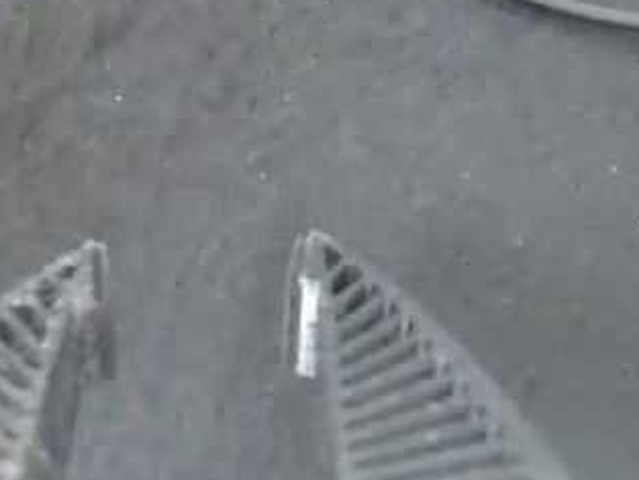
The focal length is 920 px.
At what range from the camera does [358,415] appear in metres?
0.102

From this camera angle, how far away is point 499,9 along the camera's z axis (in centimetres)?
17.6

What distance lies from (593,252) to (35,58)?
0.106m

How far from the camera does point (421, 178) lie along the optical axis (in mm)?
170

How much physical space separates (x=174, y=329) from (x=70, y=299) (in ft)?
0.158

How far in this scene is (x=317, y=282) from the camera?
0.400ft

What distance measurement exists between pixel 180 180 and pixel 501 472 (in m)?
0.087

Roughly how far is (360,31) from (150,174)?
0.047 meters

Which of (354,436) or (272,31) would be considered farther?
(272,31)

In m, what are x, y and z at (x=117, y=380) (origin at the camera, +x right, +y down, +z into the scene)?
(-0.035, 0.024, 0.159)

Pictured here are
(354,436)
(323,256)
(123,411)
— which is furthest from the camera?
(123,411)

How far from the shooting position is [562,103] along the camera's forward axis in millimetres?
175

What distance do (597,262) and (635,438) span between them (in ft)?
0.097

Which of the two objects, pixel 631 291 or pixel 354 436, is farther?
pixel 631 291

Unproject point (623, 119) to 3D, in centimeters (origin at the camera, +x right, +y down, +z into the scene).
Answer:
(5.5, -2.2, 17.6)

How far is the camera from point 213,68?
0.550 ft

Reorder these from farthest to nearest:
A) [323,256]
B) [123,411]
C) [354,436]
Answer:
[123,411] > [323,256] > [354,436]

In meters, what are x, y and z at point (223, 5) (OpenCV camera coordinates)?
(-0.018, -0.044, 0.170)

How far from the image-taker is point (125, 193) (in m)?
0.163

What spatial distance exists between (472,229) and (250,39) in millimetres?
53

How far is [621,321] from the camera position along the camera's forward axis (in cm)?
17.1

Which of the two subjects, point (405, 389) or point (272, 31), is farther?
point (272, 31)

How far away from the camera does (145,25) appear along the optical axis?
167 mm
